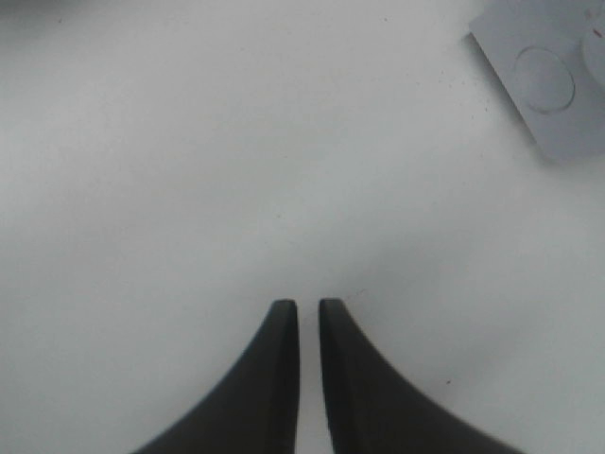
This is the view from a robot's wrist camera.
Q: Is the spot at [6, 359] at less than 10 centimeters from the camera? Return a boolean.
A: False
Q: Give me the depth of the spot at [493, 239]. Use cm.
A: 29.0 centimeters
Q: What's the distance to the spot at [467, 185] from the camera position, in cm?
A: 28.5 centimeters
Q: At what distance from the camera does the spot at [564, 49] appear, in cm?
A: 22.0 centimeters
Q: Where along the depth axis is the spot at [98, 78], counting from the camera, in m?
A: 0.241 meters
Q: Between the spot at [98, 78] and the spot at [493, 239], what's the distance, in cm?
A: 24.0 centimeters
